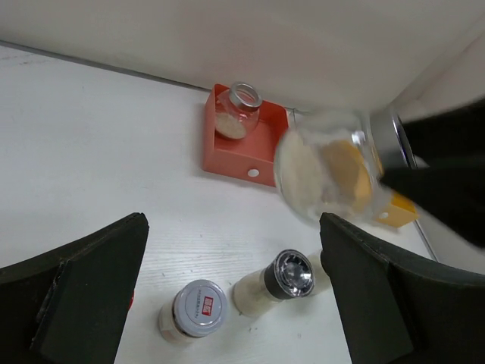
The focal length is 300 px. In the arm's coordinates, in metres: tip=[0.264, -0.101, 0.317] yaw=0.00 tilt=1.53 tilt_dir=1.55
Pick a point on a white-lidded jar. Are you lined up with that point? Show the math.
White-lidded jar: pixel (195, 312)
Going straight down, the gripper lands at: (134, 330)
Error right in the picture: about 0.051 m
Error up in the picture: about 0.007 m
Picture right, in the arm's axes = (cos(yaw), sin(yaw)) = (cos(0.00), sin(0.00)) = (1.000, 0.000)
Picture up, in the arm's axes = (-sin(yaw), cos(yaw)) = (0.000, 1.000)
Move = error right * picture right + error up * picture up = 0.051 * (1.000, 0.000) + 0.007 * (0.000, 1.000) = (0.051, 0.007) m
Goal = tip + move = (0.264, -0.101) + (0.051, 0.007) = (0.315, -0.094) m
Length of the move = sqrt(0.051^2 + 0.007^2) = 0.051 m
Lined up (within 0.02 m)? 0.051 >= 0.02, so no
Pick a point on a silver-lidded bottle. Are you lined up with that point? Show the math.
Silver-lidded bottle: pixel (289, 278)
Going straight down, the gripper lands at: (134, 330)
Error right in the picture: about 0.155 m
Error up in the picture: about 0.050 m
Picture right, in the arm's axes = (cos(yaw), sin(yaw)) = (cos(0.00), sin(0.00)) = (1.000, 0.000)
Picture up, in the arm's axes = (-sin(yaw), cos(yaw)) = (0.000, 1.000)
Move = error right * picture right + error up * picture up = 0.155 * (1.000, 0.000) + 0.050 * (0.000, 1.000) = (0.155, 0.050) m
Goal = tip + move = (0.264, -0.101) + (0.155, 0.050) = (0.419, -0.051) m
Length of the move = sqrt(0.155^2 + 0.050^2) = 0.163 m
Lined up (within 0.02 m)? 0.163 >= 0.02, so no
